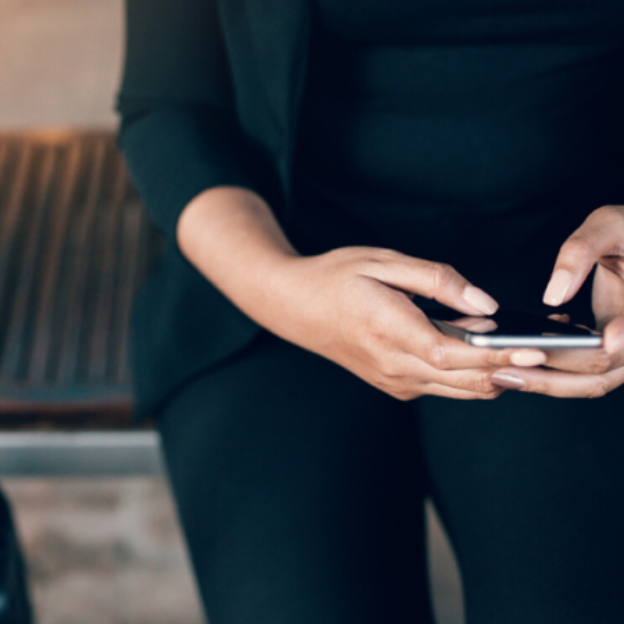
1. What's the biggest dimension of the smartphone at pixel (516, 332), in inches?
4.3 inches.
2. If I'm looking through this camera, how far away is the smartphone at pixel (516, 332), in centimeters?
72.6 centimeters.
